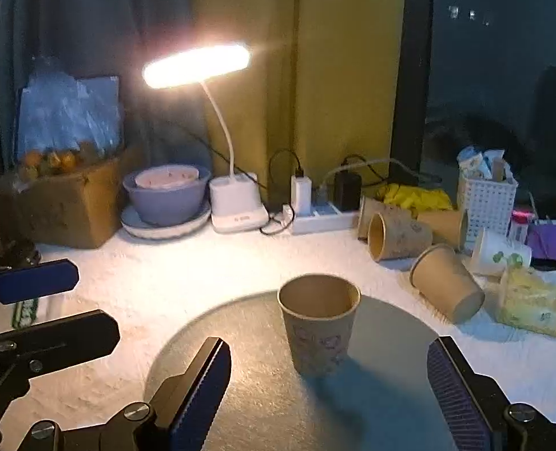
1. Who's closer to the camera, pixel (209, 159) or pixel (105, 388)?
pixel (105, 388)
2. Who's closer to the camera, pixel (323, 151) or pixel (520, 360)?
pixel (520, 360)
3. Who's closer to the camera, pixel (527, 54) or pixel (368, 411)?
pixel (368, 411)
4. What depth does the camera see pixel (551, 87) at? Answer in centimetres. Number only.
61.9
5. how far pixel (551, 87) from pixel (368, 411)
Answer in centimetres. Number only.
84.5
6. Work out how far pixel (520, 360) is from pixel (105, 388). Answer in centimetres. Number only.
44.2
